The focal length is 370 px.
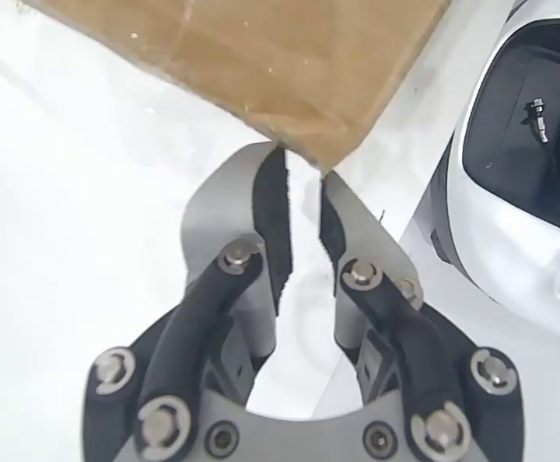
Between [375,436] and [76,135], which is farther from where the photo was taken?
[76,135]

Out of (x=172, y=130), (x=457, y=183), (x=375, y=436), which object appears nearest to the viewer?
(x=375, y=436)

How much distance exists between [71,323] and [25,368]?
5.6cm

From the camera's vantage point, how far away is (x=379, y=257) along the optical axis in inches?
3.92

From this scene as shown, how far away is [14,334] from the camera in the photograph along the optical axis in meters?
0.301

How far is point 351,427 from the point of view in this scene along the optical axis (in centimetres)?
6.5

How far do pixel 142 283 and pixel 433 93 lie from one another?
241 mm

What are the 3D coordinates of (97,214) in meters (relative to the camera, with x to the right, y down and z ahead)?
(-0.131, -0.012, 0.275)

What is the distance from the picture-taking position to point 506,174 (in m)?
0.578

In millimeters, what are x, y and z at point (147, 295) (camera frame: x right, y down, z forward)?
(-95, 45, 280)

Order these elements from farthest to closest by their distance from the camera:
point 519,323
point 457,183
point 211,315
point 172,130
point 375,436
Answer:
point 519,323
point 457,183
point 172,130
point 211,315
point 375,436

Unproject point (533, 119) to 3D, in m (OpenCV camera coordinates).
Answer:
(0.412, -0.178, 0.552)

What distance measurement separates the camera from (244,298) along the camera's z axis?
0.094 metres

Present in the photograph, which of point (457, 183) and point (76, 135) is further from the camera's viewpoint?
point (457, 183)

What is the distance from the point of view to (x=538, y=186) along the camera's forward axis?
0.573m

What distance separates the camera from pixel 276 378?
0.912 feet

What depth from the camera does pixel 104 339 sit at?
29.1 cm

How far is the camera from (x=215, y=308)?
0.088m

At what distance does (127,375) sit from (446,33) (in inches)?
9.85

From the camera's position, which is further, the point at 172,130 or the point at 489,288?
the point at 489,288

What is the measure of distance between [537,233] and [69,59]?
57.4 centimetres

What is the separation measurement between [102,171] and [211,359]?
0.751 feet

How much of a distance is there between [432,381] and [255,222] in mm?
62
